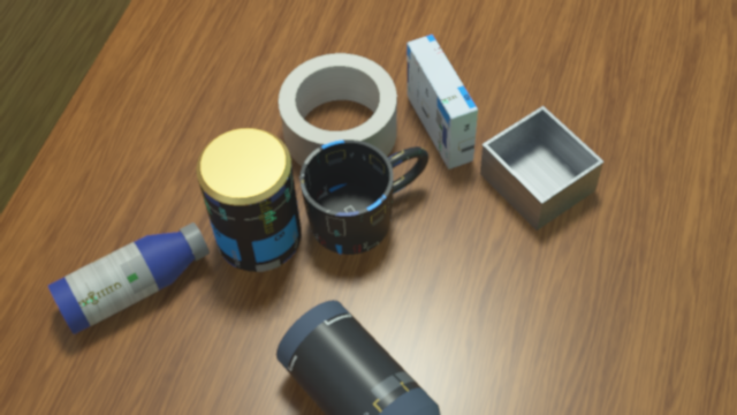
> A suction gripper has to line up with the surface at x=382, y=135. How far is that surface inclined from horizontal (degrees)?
89
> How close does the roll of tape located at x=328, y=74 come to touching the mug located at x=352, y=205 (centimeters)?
0.9
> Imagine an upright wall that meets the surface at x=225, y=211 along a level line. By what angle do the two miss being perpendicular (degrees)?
90
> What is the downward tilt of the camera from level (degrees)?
56
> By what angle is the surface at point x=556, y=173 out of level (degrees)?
0
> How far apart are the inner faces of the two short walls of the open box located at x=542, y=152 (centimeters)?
7.2
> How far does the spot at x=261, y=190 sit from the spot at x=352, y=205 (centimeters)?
13.1
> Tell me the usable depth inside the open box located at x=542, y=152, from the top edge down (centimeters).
4.1
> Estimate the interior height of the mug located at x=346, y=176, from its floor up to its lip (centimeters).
5.7
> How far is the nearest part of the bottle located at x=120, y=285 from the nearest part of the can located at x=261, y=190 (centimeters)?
0.9
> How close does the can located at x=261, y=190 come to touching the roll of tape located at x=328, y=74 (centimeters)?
4.4
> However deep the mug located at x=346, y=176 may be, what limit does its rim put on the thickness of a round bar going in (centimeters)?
7.1
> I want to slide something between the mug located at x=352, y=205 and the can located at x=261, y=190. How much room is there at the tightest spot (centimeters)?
0.5
